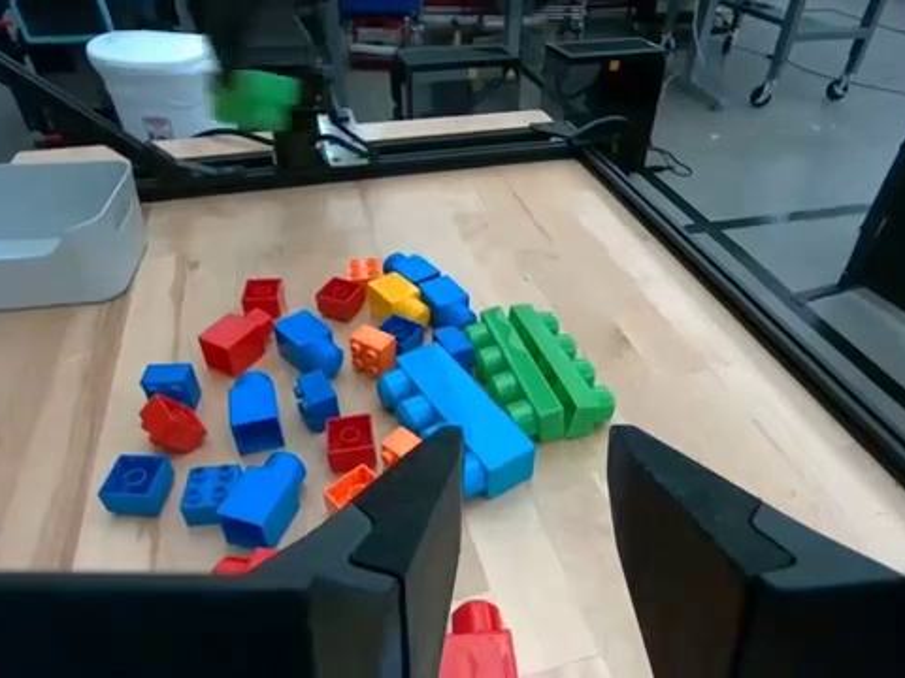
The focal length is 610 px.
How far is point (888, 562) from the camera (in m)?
0.38
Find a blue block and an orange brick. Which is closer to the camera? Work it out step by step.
Blue block: at (136, 488), depth ≈ 38.0 cm
Orange brick: at (374, 347), depth ≈ 47.3 cm
Compare the depths: 38.0 < 47.3
Answer: blue block
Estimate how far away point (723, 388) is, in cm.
49.2
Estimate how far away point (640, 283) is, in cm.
60.4
